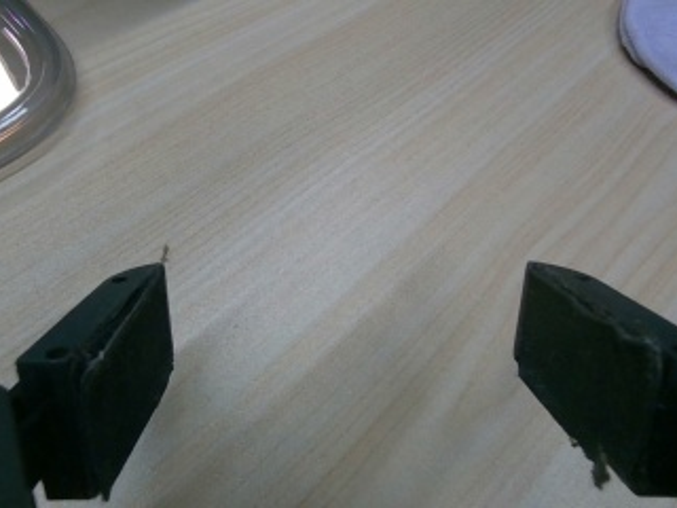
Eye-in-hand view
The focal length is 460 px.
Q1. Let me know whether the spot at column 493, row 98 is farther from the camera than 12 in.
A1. no

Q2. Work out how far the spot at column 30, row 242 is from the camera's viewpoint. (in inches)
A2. 4.7

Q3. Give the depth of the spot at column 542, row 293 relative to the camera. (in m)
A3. 0.087

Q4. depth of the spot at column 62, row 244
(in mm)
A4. 121

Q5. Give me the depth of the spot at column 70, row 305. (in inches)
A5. 4.5

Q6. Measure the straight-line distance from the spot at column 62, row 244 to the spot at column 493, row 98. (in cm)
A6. 15.6

